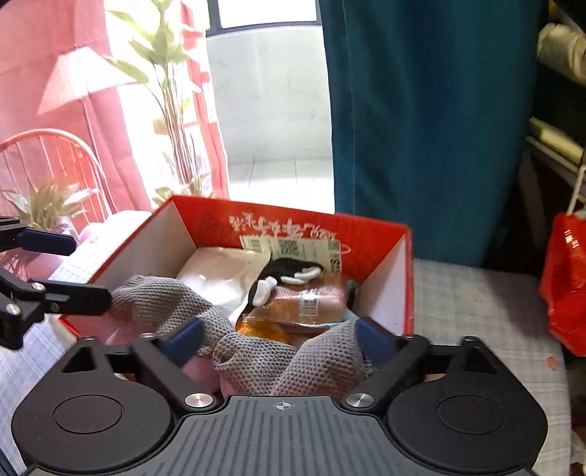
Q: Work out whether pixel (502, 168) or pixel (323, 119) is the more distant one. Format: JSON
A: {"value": "pixel (323, 119)"}
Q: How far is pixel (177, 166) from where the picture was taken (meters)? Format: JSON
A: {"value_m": 0.788}
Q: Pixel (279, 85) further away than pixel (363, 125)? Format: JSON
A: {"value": true}
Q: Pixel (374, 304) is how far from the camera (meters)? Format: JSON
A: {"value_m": 0.266}
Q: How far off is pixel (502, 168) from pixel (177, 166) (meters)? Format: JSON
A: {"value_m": 0.832}
